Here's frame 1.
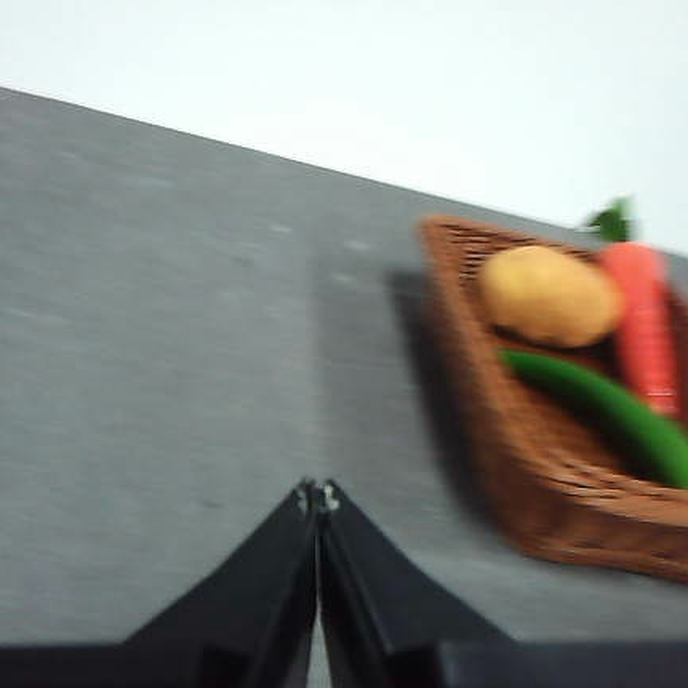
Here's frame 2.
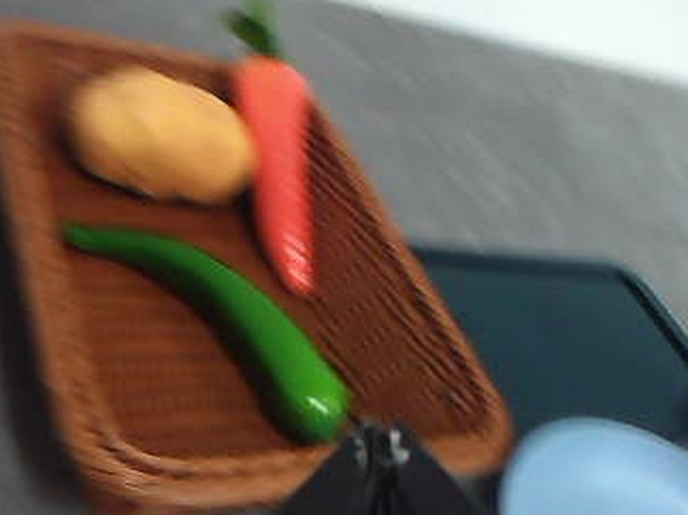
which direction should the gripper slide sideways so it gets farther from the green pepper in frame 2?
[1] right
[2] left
1
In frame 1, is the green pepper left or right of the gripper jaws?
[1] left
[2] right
2
